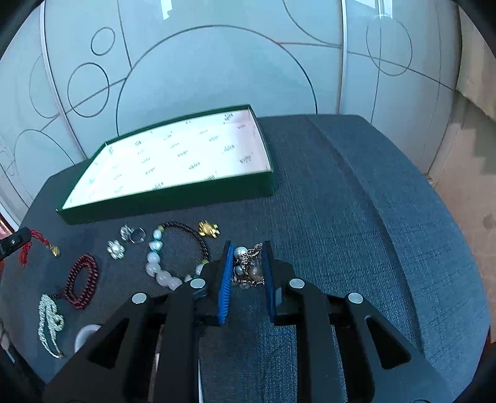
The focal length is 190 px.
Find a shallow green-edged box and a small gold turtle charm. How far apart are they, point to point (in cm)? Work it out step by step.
Shallow green-edged box: at (209, 157), depth: about 27.3 cm
Small gold turtle charm: at (205, 228), depth: about 18.1 cm
Gap across the image: about 9.3 cm
Depth gap = 27.3 - 18.1 = 9.2 cm
Total distance = sqrt(gap across the image^2 + depth gap^2) = sqrt(9.3^2 + 9.2^2) = 13.1 cm
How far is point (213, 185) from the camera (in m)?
0.186
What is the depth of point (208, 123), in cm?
34.1
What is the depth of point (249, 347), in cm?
10.7
